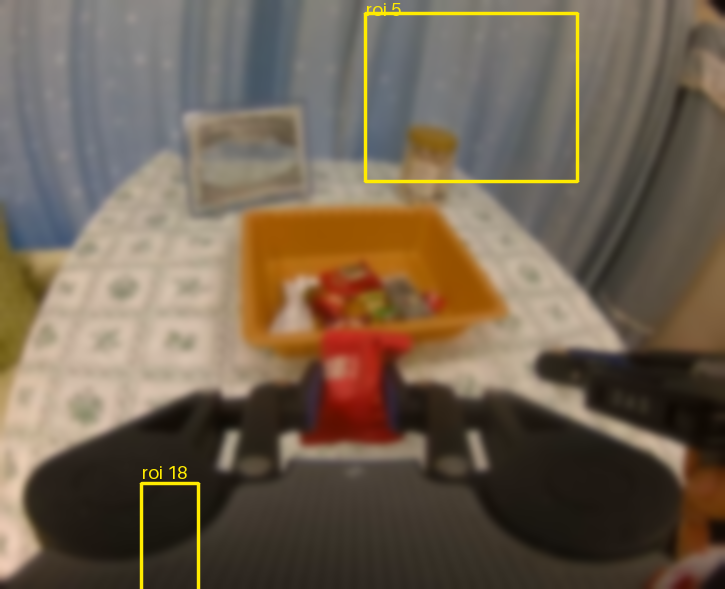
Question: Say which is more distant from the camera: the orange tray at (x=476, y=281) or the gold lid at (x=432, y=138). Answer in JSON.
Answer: {"answer": "gold lid"}

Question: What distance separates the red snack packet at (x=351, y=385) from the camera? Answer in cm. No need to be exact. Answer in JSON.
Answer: {"answer_cm": 14}

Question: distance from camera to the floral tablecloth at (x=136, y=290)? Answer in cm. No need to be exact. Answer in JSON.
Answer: {"answer_cm": 37}

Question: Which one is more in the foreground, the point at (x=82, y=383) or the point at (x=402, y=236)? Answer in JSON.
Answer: {"answer": "point at (x=82, y=383)"}

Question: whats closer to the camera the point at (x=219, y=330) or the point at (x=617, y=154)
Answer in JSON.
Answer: {"answer": "point at (x=219, y=330)"}

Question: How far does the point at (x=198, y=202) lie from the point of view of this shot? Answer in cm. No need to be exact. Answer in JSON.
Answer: {"answer_cm": 48}

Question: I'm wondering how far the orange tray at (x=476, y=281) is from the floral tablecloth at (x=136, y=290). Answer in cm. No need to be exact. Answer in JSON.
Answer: {"answer_cm": 42}

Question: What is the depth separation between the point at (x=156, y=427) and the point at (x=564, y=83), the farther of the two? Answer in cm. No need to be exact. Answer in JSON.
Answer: {"answer_cm": 62}

